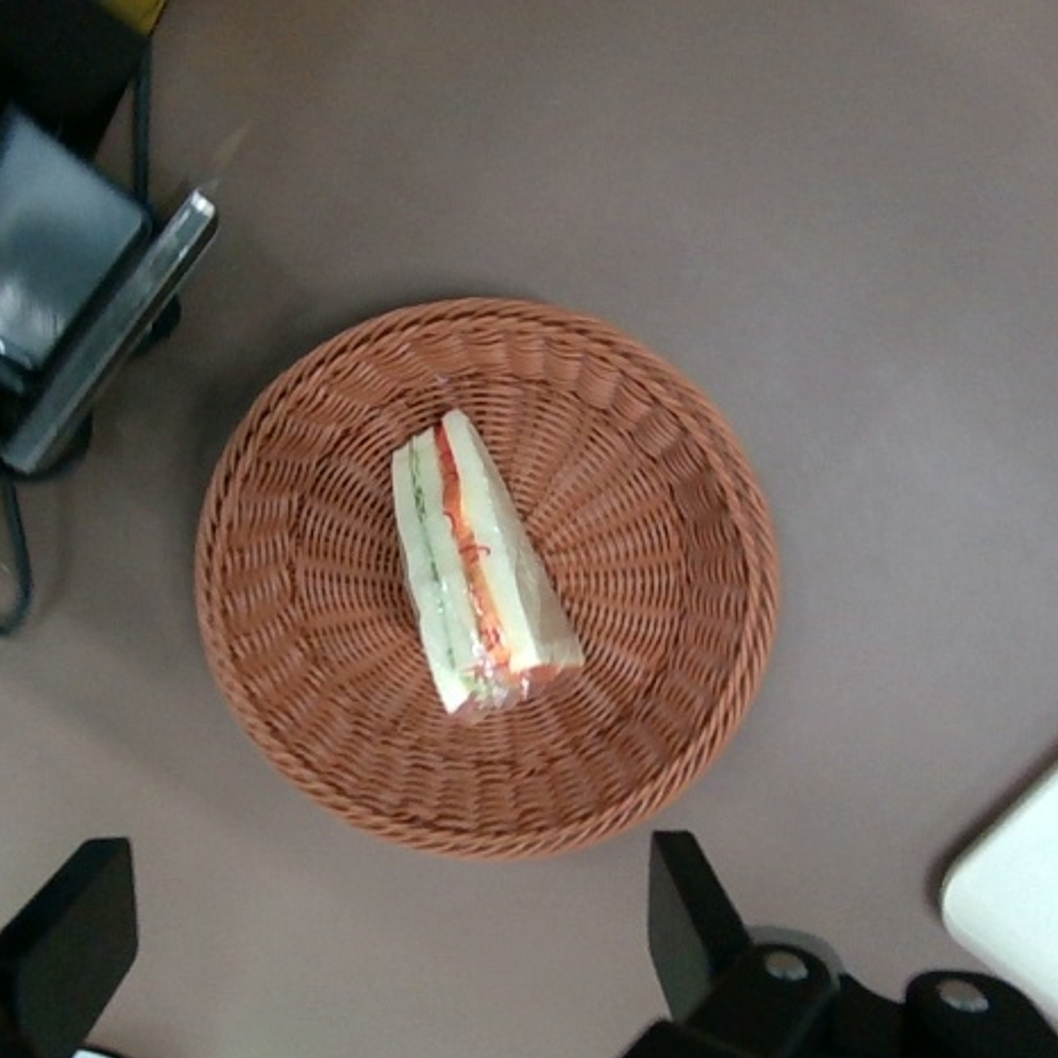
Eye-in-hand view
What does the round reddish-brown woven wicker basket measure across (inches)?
11.6
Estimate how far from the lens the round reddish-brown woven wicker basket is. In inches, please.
17.9
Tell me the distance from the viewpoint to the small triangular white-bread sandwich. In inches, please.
15.6
